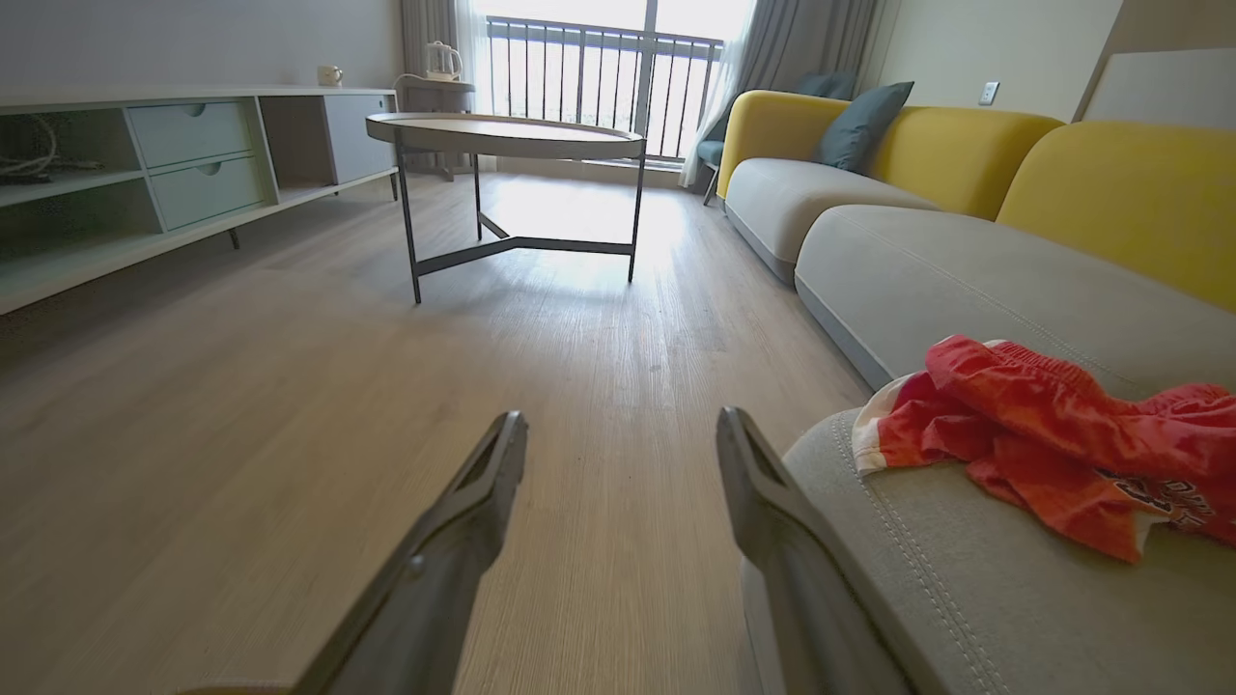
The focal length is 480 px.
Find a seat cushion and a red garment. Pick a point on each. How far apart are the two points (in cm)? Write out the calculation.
Seat cushion: pixel (783, 189), depth: about 178.1 cm
Red garment: pixel (1113, 464), depth: about 26.3 cm
Offset in the image plane: about 73.4 cm
Depth offset = 178.1 - 26.3 = 151.8 cm
Total distance = sqrt(offset in the image plane^2 + depth offset^2) = sqrt(73.4^2 + 151.8^2) = 168.6 cm
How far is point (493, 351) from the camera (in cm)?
116.6
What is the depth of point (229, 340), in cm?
113.1
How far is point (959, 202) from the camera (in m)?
1.585
